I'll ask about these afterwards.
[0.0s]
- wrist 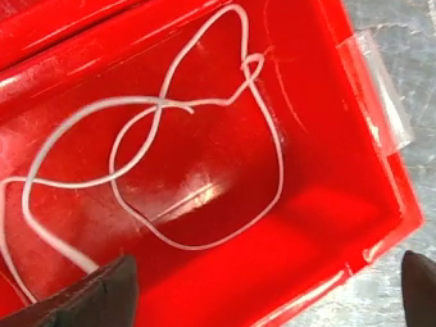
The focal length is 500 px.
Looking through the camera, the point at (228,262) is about 9.1 inches away.
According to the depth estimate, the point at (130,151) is 9.3 inches from the camera.
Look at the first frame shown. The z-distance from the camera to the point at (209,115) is 9.6 inches.
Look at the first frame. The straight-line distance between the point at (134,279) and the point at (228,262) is 3.4 inches.
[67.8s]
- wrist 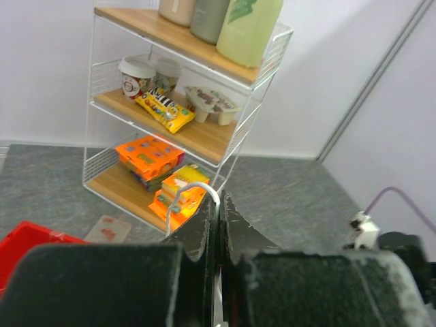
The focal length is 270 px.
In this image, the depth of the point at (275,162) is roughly 41.2 inches.
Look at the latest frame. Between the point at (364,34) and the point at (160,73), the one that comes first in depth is the point at (160,73).
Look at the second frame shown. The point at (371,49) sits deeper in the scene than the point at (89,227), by 13.2 inches.
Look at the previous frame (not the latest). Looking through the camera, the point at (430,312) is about 4.5 inches away.
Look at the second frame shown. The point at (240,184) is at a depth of 34.3 inches.
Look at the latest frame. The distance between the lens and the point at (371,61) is 37.6 inches.
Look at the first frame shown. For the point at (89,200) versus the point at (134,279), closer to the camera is the point at (134,279).
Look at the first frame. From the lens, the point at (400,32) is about 10.6 inches away.
